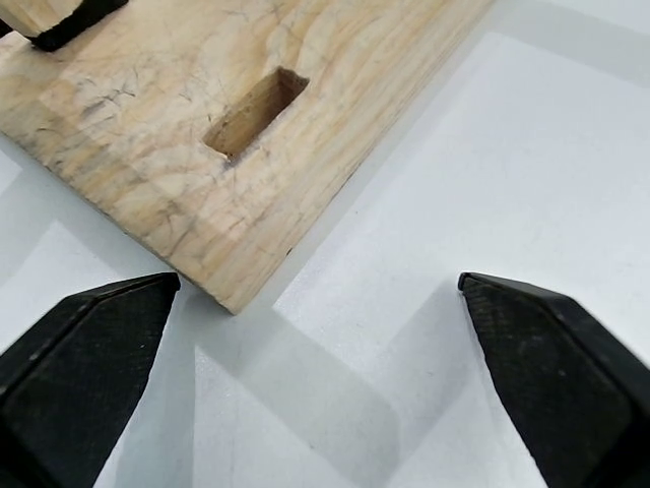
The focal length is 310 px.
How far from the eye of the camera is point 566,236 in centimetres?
10.6

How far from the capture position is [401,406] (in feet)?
0.295

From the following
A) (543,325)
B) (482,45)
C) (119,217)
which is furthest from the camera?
(482,45)

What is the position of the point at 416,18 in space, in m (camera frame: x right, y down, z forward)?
(0.034, -0.088, 0.111)

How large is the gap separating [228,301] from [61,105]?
8.4 centimetres

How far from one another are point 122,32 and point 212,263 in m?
0.097

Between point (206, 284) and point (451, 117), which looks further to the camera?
point (451, 117)

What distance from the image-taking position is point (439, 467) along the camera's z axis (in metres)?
0.083

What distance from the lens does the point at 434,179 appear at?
11.8cm

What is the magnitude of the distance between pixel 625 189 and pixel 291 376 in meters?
0.136

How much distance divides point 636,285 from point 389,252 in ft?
0.259

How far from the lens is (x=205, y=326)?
10.3 cm

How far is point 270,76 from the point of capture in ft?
0.338

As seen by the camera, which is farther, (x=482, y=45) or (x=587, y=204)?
(x=482, y=45)

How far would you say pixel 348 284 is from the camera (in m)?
0.105

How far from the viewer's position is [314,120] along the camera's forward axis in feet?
0.314

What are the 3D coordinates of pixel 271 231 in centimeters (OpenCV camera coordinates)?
(-1.5, -1.0, 9.4)

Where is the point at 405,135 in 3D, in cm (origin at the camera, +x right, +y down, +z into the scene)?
(3.4, -5.2, 12.6)

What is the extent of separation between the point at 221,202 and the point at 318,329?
0.049 m

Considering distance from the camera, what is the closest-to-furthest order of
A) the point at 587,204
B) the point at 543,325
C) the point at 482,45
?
the point at 543,325
the point at 587,204
the point at 482,45

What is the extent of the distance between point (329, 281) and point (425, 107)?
0.285 ft

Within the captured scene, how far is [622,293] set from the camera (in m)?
0.098

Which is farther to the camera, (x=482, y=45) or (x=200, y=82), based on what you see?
(x=482, y=45)
